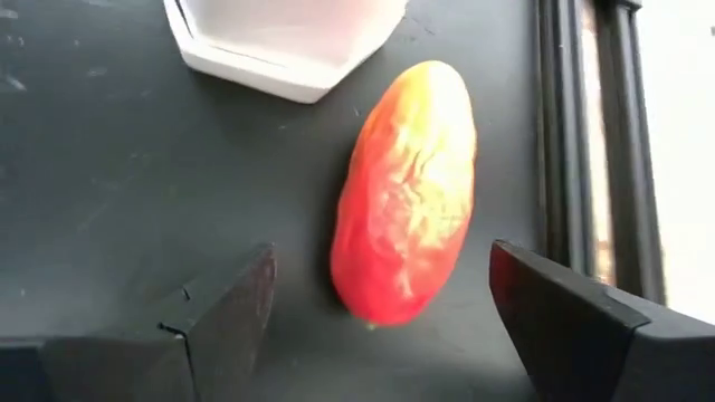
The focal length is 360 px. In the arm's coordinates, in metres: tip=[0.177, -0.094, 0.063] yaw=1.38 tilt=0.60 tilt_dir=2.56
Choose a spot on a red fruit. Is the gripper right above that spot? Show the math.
Red fruit: at (406, 197)
Spot straight below the gripper: (360, 261)
Offset right in the picture ≈ 0.016 m
Offset up in the picture ≈ 0.024 m
Picture right, in the arm's axes = (cos(yaw), sin(yaw)) = (cos(1.38), sin(1.38)) = (0.190, 0.982)
Picture up, in the arm's axes = (-sin(yaw), cos(yaw)) = (-0.982, 0.190)
Move = offset right * picture right + offset up * picture up = 0.016 * (0.190, 0.982) + 0.024 * (-0.982, 0.190) = (-0.021, 0.020) m
Target = tip + move = (0.177, -0.094) + (-0.021, 0.020) = (0.156, -0.074) m
Length of the move = sqrt((-0.021)^2 + 0.020^2) = 0.029 m
Lined up (within 0.02 m)? 0.029 >= 0.02, so no
